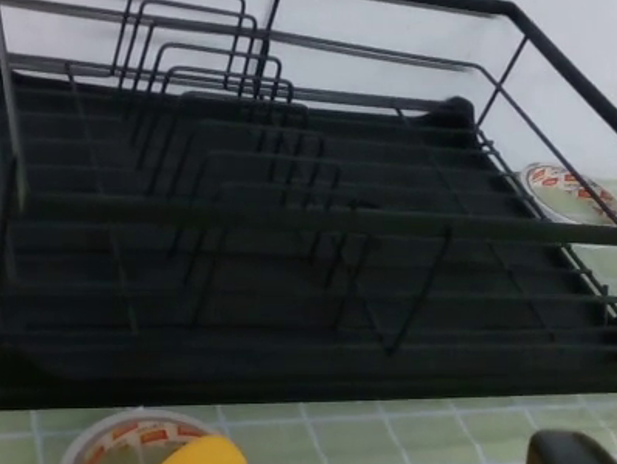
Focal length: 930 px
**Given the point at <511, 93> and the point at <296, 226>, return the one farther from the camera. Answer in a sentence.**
It would be the point at <511, 93>.

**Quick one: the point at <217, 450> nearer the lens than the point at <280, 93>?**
yes

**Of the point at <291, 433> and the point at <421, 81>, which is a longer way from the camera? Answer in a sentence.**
The point at <421, 81>, it's more distant.

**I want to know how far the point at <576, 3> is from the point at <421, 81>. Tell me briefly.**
Approximately 5.6 inches.

